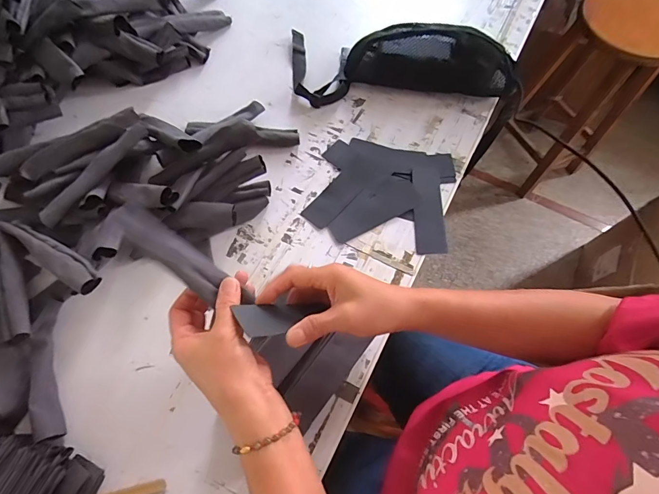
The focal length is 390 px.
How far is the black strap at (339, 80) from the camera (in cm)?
69.4
